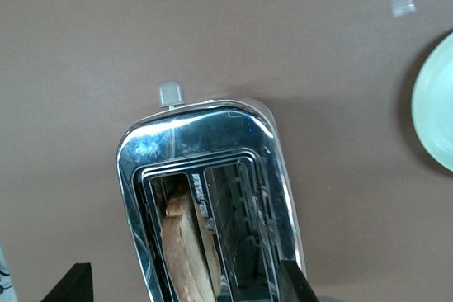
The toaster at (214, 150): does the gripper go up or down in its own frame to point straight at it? up
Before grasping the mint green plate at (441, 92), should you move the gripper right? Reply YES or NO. YES
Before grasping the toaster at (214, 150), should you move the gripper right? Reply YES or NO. YES
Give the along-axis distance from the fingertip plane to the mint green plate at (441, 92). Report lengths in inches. 9.3 in
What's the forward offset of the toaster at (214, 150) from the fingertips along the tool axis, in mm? 114 mm
